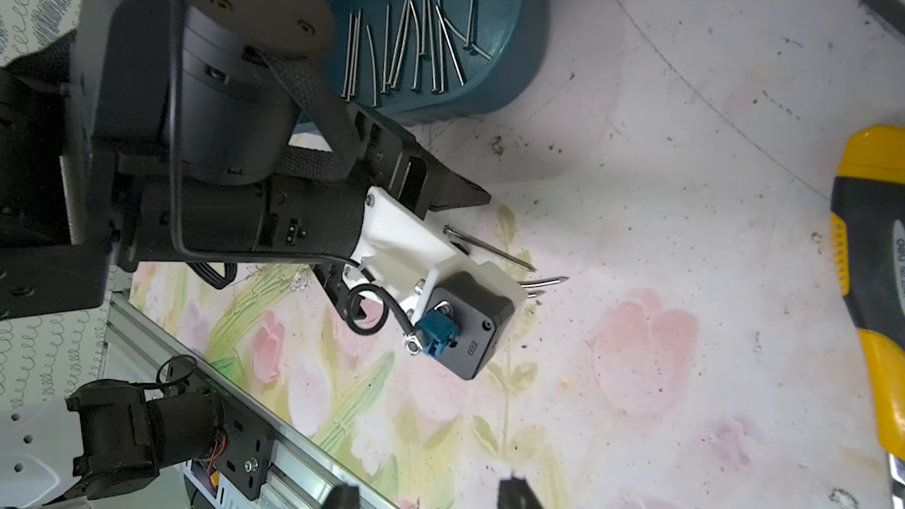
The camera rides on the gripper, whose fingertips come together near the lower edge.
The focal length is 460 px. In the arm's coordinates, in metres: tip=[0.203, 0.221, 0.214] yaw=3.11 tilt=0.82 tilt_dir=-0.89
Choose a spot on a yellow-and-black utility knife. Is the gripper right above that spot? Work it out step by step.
Yellow-and-black utility knife: at (897, 308)
Spot straight below the gripper: (630, 382)
Gap right in the image ≈ 0.108 m
Gap up in the image ≈ 0.039 m
Image right, in the arm's axes = (cos(yaw), sin(yaw)) = (cos(3.11), sin(3.11)) = (-1.000, 0.032)
Image up, in the arm's axes = (-sin(yaw), cos(yaw)) = (-0.032, -1.000)
Move = gap right × image right + gap up × image up = 0.108 × (-1.000, 0.032) + 0.039 × (-0.032, -1.000) = (-0.109, -0.036) m
Goal = tip + move = (0.203, 0.221) + (-0.109, -0.036) = (0.094, 0.185) m
Length of the move = √((-0.109)² + (-0.036)²) = 0.115 m
Lined up (within 0.02 m)? 0.115 ≥ 0.02, so no
